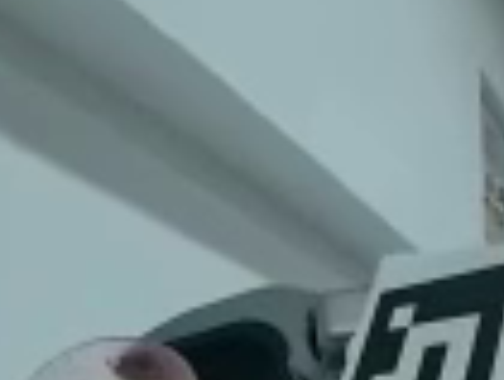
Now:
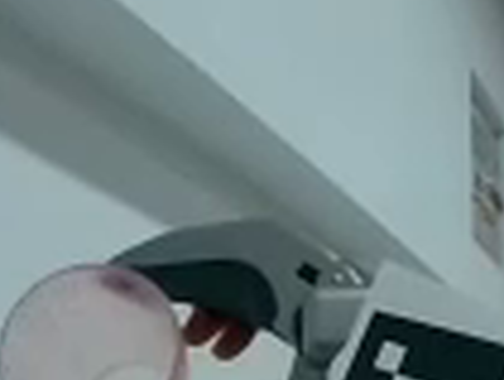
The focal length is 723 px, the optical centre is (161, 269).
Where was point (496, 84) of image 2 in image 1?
out of view
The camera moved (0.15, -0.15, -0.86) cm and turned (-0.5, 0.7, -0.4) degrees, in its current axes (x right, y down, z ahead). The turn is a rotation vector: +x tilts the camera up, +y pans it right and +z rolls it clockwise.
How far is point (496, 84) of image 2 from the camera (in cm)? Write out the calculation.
Same point in image 1: out of view, so can't triangulate
Estimated depth ≈ 231.0 cm
